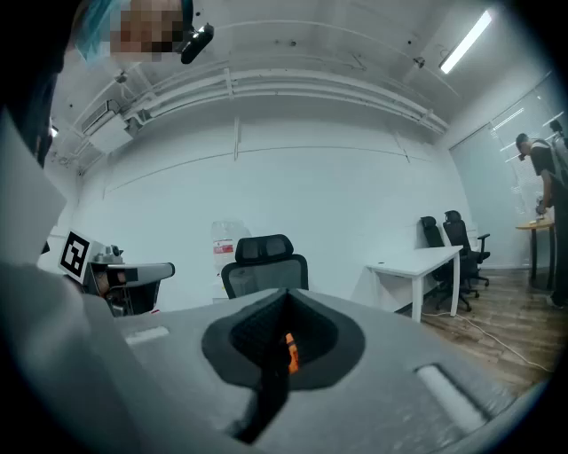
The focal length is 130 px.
**Question:** Which is the far one, the spot at pixel column 215, row 286 or the spot at pixel column 403, row 295? Return JSON.
**Answer:** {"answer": "spot at pixel column 403, row 295"}

**Question:** Does the spot at pixel column 356, row 254 lie beyond 30 in of the camera? Return JSON.
**Answer:** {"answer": true}

**Question:** How far does the spot at pixel column 327, row 200 lie from the point of view of this shot (inches)? Return JSON.
**Answer:** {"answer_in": 53.9}

**Question:** Quick one: depth of the spot at pixel column 173, row 254 (inches)? Return JSON.
**Answer:** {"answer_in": 44.8}

